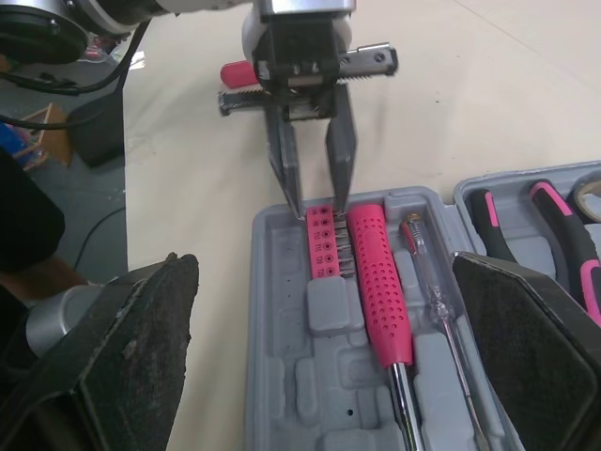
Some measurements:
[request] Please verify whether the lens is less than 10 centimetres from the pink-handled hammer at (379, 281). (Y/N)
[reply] N
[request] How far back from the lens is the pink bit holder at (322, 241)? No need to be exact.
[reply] 23 centimetres
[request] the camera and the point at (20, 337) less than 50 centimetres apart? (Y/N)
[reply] Y
